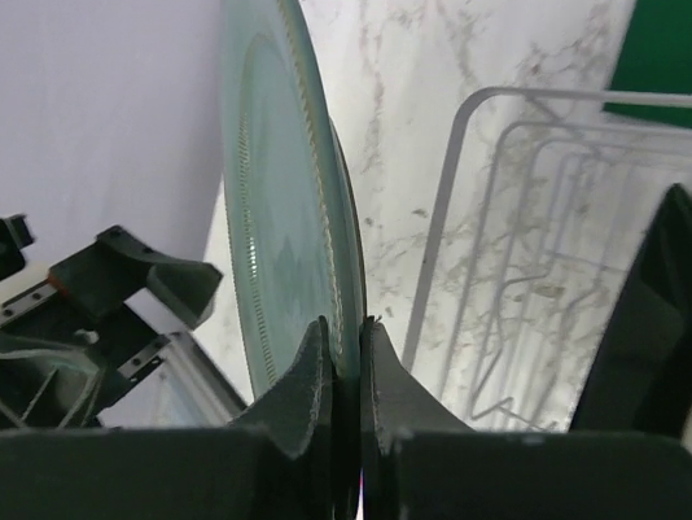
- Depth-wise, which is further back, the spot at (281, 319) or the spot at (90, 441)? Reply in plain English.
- Ranking the spot at (281, 319) and the spot at (90, 441) by depth, the farther comes out as the spot at (281, 319).
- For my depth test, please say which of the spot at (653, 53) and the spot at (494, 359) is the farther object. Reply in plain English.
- Of the spot at (653, 53) and the spot at (494, 359), the one with the larger depth is the spot at (494, 359).
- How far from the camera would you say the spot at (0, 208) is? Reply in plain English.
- The range from the camera to the spot at (0, 208) is 590 mm.
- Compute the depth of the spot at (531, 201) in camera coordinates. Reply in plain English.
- In camera coordinates, the spot at (531, 201) has a depth of 350 mm.
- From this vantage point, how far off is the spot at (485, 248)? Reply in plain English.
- In camera coordinates, the spot at (485, 248) has a depth of 377 mm.
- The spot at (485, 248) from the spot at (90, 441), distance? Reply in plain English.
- As the crow flies, the spot at (485, 248) to the spot at (90, 441) is 364 mm.
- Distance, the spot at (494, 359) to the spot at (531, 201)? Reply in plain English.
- The actual distance between the spot at (494, 359) and the spot at (531, 201) is close to 117 mm.
